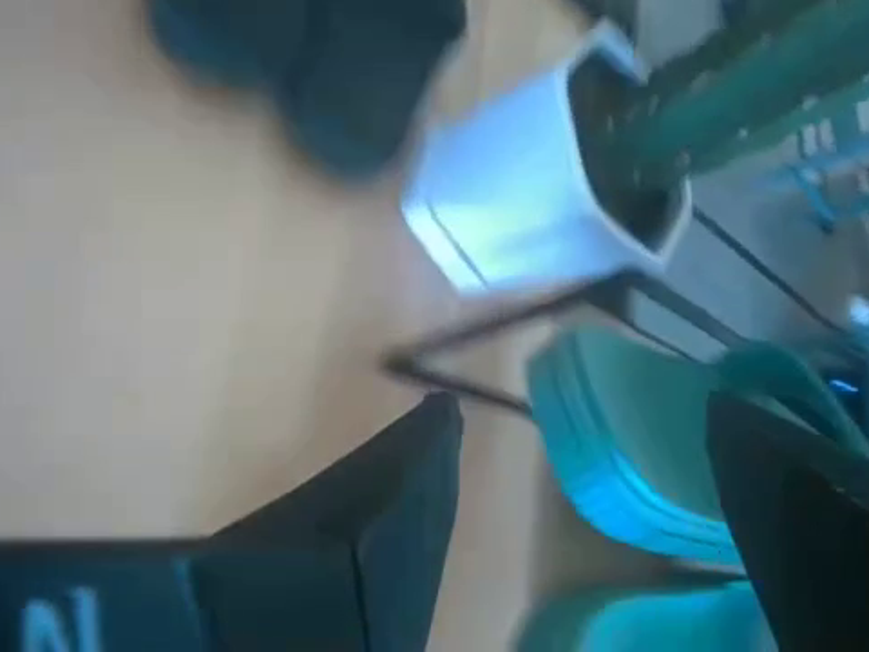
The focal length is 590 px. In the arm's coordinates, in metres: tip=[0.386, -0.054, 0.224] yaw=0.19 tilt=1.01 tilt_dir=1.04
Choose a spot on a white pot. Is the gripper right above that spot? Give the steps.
White pot: at (511, 225)
Spot straight below the gripper: (160, 482)
Error right in the image ≈ 0.133 m
Error up in the image ≈ 0.148 m
Image right, in the arm's axes = (cos(yaw), sin(yaw)) = (cos(0.19), sin(0.19)) = (0.982, 0.189)
Image up, in the arm's axes = (-sin(yaw), cos(yaw)) = (-0.189, 0.982)
Move = error right × image right + error up × image up = 0.133 × (0.982, 0.189) + 0.148 × (-0.189, 0.982) = (0.103, 0.170) m
New position = tip + move = (0.386, -0.054) + (0.103, 0.170) = (0.489, 0.116) m
Distance to move = √(0.103² + 0.170²) = 0.199 m
Lined up (within 0.02 m)? 0.199 ≥ 0.02, so no
